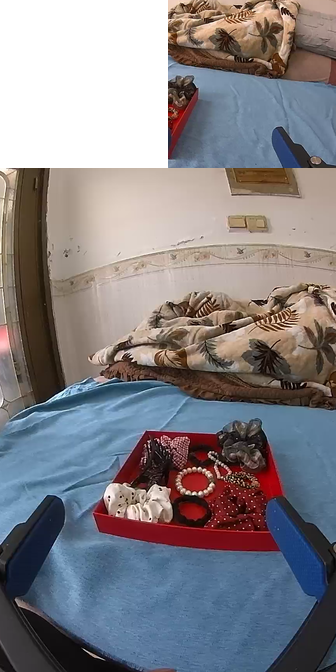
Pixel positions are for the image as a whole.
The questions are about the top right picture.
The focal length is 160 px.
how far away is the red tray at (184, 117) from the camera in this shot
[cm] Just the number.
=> 30.6
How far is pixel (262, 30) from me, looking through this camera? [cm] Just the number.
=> 65.5
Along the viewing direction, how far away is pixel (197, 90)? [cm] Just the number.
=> 41.0
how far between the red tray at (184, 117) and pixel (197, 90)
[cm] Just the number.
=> 11.7
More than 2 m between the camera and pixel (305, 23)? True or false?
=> false
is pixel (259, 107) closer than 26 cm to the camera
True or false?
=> false
